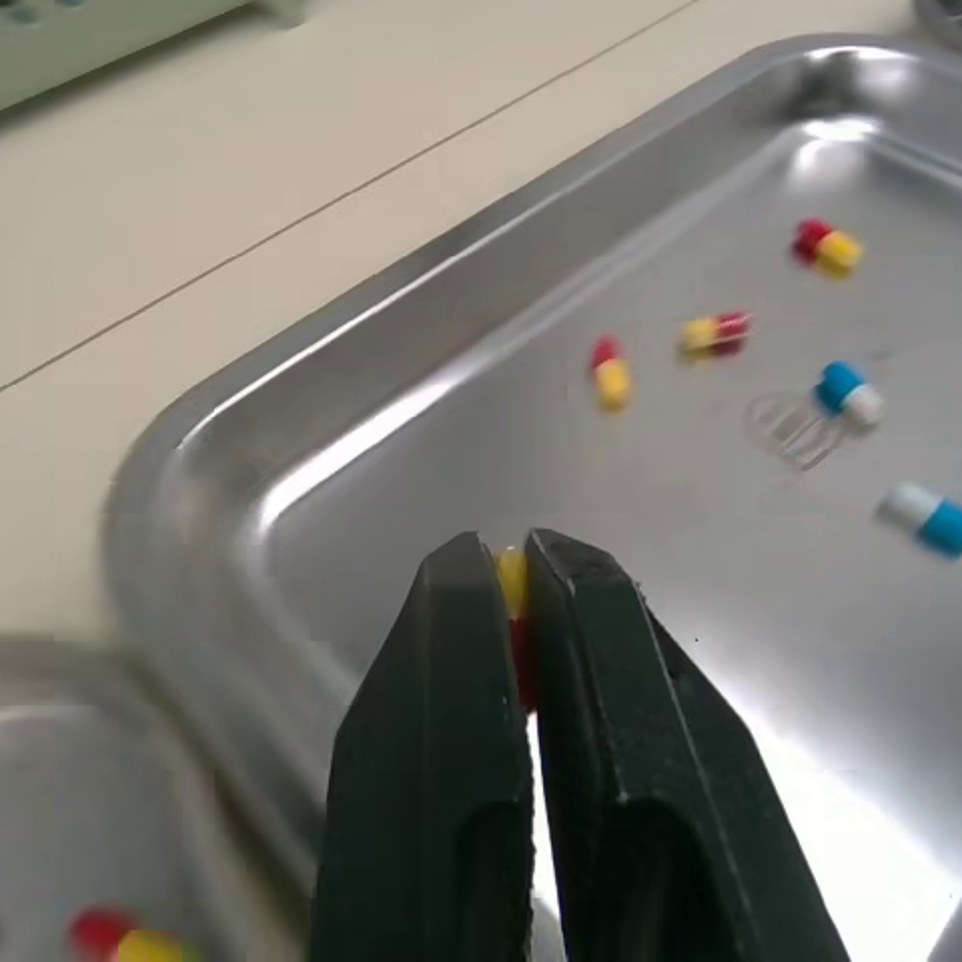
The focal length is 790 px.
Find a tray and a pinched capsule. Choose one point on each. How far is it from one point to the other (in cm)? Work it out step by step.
Tray: pixel (904, 682), depth ≈ 16.0 cm
Pinched capsule: pixel (820, 245), depth ≈ 23.7 cm
Difference across the image ≈ 11.4 cm
Depth difference = 23.7 - 16.0 = 7.7 cm
Straight-line distance = sqrt(difference across the image^2 + depth difference^2) = sqrt(11.4^2 + 7.7^2) = 13.8 cm
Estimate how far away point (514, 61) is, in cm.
31.2
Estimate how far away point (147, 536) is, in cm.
16.0
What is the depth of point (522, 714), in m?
0.066
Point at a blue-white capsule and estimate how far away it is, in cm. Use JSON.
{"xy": [934, 520], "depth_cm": 17.9}
